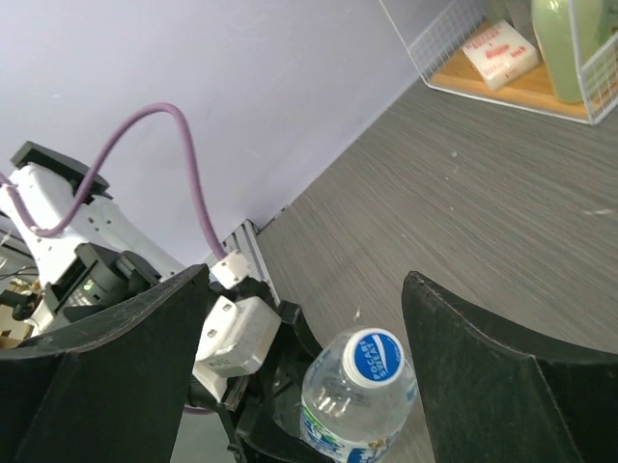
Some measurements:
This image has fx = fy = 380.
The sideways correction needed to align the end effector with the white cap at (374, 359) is 4 cm to the right.
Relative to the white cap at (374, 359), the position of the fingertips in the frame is higher.
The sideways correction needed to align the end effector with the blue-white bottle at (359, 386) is 3 cm to the right.
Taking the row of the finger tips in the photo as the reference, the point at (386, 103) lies above it.
